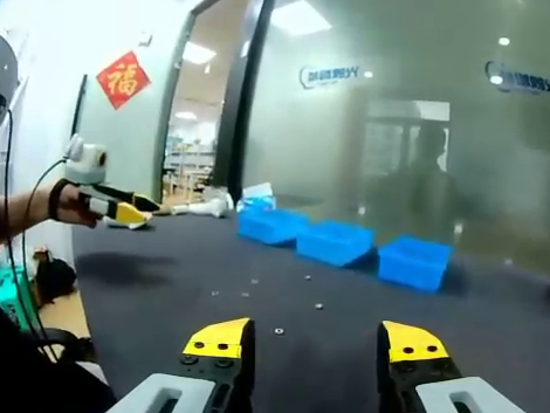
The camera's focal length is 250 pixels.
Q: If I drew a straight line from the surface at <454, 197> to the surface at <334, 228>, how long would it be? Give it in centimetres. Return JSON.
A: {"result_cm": 34.1}
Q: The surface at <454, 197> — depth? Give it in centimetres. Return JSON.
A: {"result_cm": 53.0}
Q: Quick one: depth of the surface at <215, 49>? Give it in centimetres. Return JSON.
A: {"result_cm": 155.8}
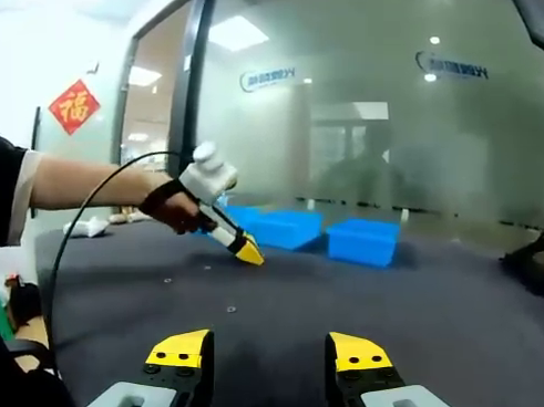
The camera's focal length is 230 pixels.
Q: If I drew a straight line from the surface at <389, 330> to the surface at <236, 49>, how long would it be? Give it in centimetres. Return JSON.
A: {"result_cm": 108.5}
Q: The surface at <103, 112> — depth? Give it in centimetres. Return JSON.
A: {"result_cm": 138.2}
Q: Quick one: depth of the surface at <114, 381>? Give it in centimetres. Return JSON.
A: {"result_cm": 9.6}
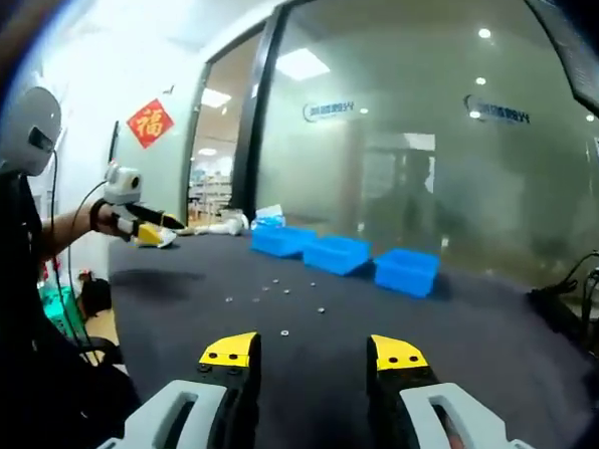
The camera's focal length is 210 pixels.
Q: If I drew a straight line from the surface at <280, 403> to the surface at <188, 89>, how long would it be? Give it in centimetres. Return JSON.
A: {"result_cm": 216.7}
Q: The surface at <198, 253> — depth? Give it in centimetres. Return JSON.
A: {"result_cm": 50.5}
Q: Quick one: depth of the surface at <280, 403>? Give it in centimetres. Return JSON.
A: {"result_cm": 12.2}
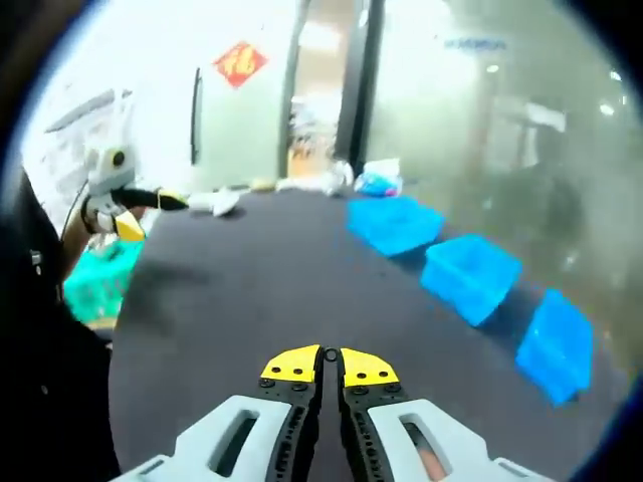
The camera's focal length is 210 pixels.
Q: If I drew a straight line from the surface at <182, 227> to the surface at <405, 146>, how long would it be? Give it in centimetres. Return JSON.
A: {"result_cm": 66.0}
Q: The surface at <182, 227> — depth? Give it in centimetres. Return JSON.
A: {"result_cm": 34.8}
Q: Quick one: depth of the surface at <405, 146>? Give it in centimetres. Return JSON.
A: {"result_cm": 60.3}
